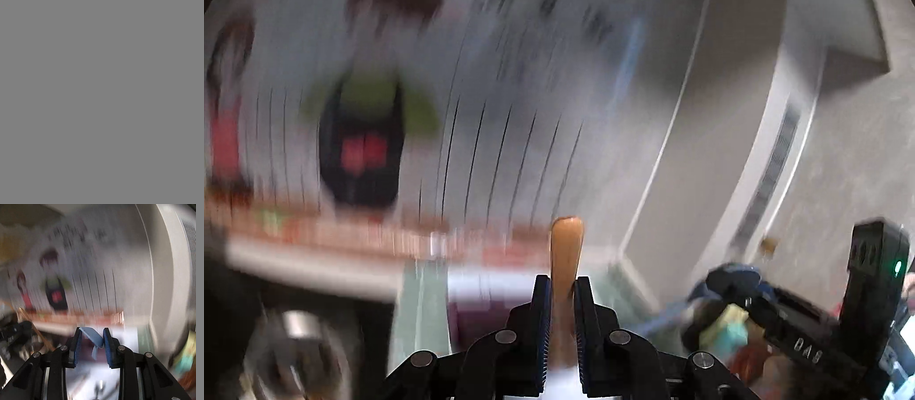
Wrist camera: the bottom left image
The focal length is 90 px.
(1) Guess how far the blue spoon seen at [93, 336] is from the lens. Report lengths in m. Answer in a sentence.
Solution: The blue spoon seen at [93, 336] is at a depth of 0.105 m.
(2) Depth of the surface at [152, 291] from the viewer in m? Answer in a sentence.
Solution: Relative to the camera, the surface at [152, 291] sits at a depth of 0.379 m.
(3) Is the surface at [52, 357] or is the surface at [120, 337] the farther one from the camera? Answer in a sentence.
Solution: Between the surface at [52, 357] and the surface at [120, 337], the one lying at greater depth is the surface at [120, 337].
(4) quick q: the surface at [62, 281] under 0.3 m from the cam?
Solution: no
(5) If I'm looking through this camera, how far away is the surface at [136, 301] in m? Answer in a sentence.
Solution: The distance between the camera and the surface at [136, 301] comes out to 0.420 m.
(6) Estimate the distance between the camera and the surface at [111, 325]. Report lengths in m. Answer in a sentence.
Solution: The estimated depth of the surface at [111, 325] from the camera is 0.499 m.
(7) Depth estimate for the surface at [35, 349], please. Report lengths in m. Answer in a sentence.
Solution: Along the camera's viewing axis, the surface at [35, 349] is 0.350 m out.
(8) How far is the surface at [120, 337] away from the blue spoon seen at [93, 336] in m? Reply in plain English.
Solution: Straight-line distance, the surface at [120, 337] to the blue spoon seen at [93, 336]: 0.366 m.
